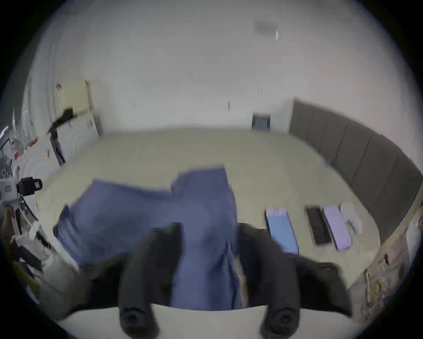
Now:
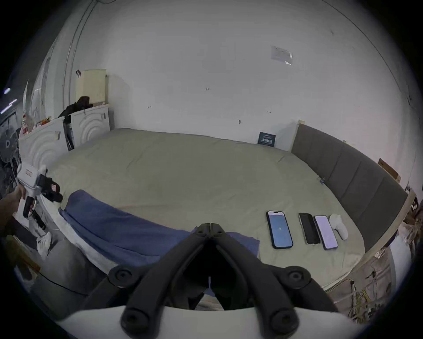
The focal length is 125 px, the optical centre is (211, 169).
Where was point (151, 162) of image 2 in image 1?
[133, 165]
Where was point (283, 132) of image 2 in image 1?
[278, 111]
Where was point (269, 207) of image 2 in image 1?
[268, 203]
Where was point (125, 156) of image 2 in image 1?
[108, 162]
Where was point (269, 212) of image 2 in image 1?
[268, 212]
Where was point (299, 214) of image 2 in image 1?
[306, 209]
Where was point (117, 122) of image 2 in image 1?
[104, 126]
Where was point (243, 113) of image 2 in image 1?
[232, 96]
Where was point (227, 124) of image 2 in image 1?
[216, 110]
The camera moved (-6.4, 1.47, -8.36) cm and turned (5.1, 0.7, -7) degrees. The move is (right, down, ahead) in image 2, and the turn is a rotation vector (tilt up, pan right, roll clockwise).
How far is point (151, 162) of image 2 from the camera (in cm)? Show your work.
Match in image 1: (133, 165)
Lens distortion: too large to triangulate
Estimated depth ≈ 61.0 cm
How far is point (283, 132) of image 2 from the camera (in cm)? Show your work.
Match in image 1: (278, 111)
Lens distortion: too large to triangulate
Estimated depth ≈ 111.8 cm
